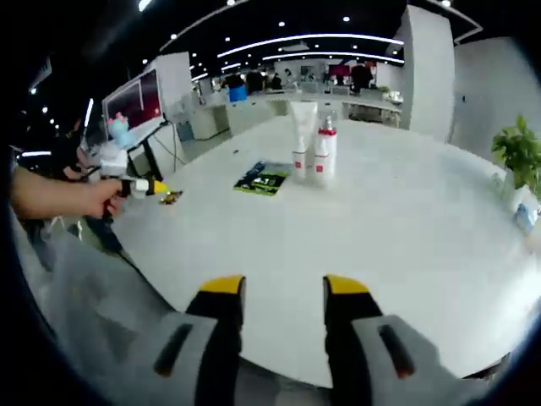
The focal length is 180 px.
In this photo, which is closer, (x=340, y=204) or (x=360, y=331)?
(x=360, y=331)

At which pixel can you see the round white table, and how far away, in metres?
[406,245], 0.251 metres

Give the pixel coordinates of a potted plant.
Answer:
(520, 152)

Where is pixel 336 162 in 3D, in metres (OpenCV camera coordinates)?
(0.164, -0.107, 0.509)

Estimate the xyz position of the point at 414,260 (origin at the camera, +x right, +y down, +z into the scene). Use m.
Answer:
(0.223, 0.104, 0.224)

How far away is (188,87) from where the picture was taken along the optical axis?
3470mm

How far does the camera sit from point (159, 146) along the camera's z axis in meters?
1.608

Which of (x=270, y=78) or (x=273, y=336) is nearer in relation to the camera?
(x=273, y=336)

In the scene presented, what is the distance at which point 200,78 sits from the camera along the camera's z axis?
4.118m

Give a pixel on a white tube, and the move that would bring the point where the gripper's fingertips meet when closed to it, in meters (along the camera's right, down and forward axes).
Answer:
[300, 138], offset (0.028, -0.186, 0.241)

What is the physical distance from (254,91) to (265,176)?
5084mm

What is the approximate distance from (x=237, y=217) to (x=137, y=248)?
24.5 centimetres

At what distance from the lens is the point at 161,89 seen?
2.903 metres

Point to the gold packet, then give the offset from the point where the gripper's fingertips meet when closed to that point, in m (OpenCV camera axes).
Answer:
(172,197), offset (-0.319, -0.058, 0.298)

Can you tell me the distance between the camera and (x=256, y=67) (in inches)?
181.53

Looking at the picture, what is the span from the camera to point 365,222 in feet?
1.012

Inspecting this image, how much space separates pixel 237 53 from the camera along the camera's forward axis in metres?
4.207

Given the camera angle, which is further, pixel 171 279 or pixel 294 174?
pixel 294 174

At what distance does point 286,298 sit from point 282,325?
0.040m

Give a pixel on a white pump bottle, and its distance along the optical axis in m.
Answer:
[324, 149], 0.352 m

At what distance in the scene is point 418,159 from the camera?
0.528 m

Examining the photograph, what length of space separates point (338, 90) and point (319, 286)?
151.32 inches
